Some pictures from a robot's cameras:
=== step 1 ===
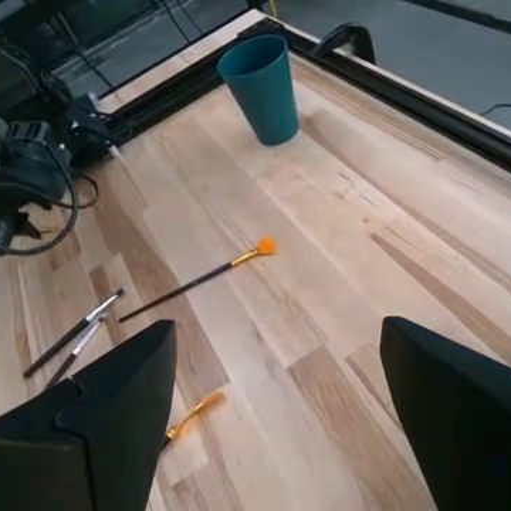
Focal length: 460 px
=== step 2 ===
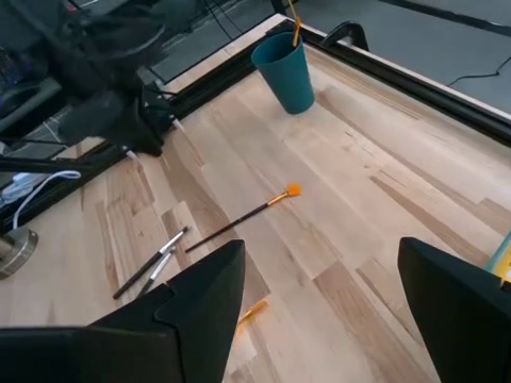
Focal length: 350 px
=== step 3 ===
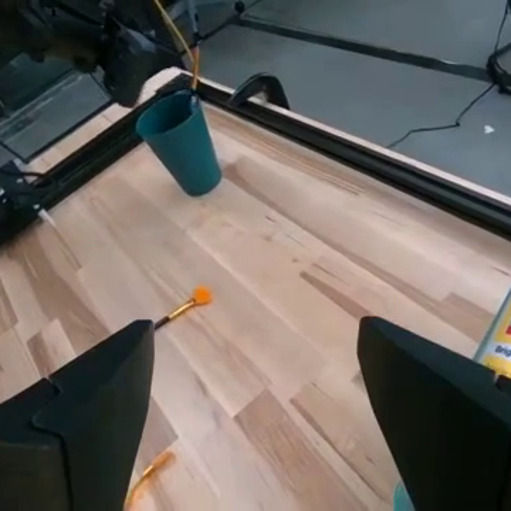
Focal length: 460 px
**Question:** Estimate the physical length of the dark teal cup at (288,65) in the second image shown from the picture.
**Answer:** Maybe 4.9 inches.

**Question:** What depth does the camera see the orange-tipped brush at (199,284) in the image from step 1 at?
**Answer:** I'd estimate 18.5 inches.

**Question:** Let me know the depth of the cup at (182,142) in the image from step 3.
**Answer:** Close to 20.5 inches.

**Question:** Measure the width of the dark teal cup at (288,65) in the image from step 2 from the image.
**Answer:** I'd put it at 2.6 inches.

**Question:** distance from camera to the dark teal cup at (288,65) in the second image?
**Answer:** Roughly 19.7 inches.

